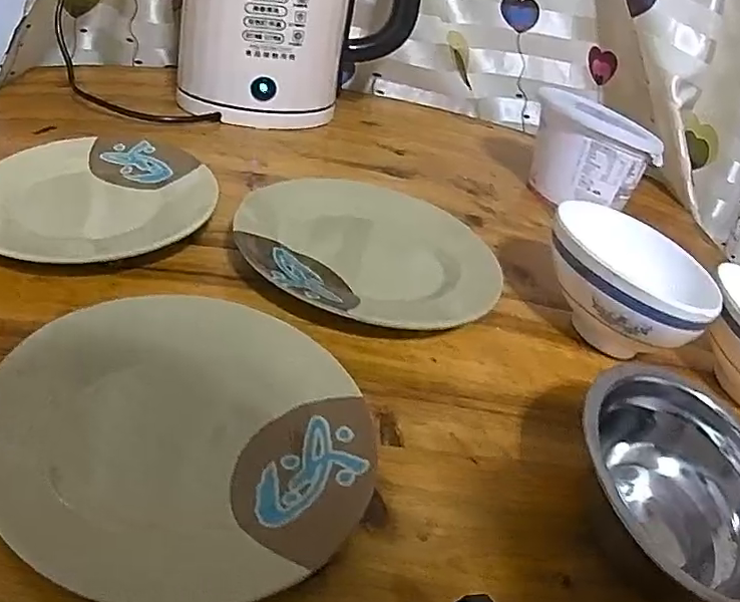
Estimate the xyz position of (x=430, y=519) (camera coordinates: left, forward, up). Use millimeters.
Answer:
(-25, 220, -80)

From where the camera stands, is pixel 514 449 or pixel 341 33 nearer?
pixel 514 449

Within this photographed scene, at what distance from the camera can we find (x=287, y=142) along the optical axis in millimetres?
486

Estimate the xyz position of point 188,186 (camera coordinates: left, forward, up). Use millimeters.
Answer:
(104, 351, 70)

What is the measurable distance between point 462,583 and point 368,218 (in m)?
0.23

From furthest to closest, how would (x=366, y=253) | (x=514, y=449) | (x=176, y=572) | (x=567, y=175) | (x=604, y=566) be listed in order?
(x=567, y=175) > (x=366, y=253) > (x=514, y=449) > (x=604, y=566) > (x=176, y=572)

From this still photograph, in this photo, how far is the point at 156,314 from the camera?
0.836 ft

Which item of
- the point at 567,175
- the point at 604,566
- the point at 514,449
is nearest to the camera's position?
the point at 604,566

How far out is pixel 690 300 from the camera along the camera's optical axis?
0.34 m

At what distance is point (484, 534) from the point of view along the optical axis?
8.72 inches

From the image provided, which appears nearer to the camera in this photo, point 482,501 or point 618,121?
point 482,501

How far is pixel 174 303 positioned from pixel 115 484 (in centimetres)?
9.5

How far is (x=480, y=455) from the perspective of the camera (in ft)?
0.84

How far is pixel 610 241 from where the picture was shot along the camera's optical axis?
1.219ft

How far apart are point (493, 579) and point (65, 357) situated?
0.19 metres

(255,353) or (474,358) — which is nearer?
(255,353)

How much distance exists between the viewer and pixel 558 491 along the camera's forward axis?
0.25 meters

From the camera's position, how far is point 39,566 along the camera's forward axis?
0.15 m

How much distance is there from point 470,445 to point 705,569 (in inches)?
5.12

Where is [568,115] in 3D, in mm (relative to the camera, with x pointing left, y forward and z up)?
(-165, 469, 153)

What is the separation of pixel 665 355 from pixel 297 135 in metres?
0.33

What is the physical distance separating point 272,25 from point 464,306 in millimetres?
289

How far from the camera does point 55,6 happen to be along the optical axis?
19.70 inches
